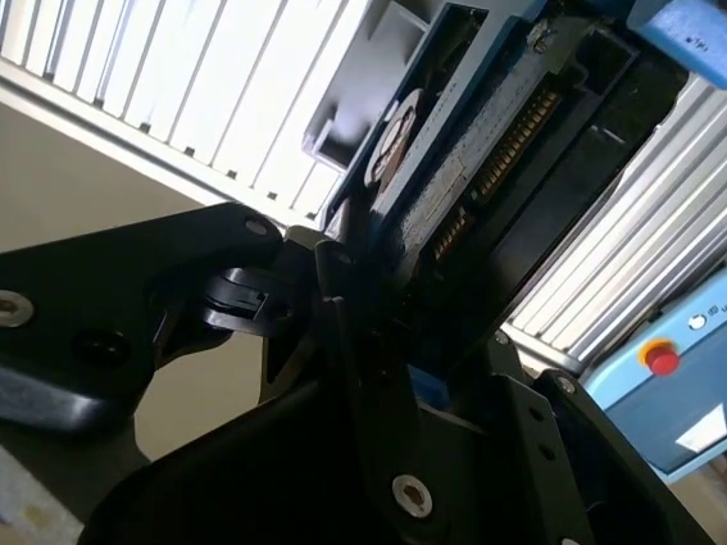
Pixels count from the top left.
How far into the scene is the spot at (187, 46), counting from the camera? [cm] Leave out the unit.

40.5

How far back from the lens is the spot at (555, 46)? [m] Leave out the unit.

0.097

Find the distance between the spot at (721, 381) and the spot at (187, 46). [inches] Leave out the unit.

24.1

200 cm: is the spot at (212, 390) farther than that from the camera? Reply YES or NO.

NO

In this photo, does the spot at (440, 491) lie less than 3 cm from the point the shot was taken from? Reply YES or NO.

NO

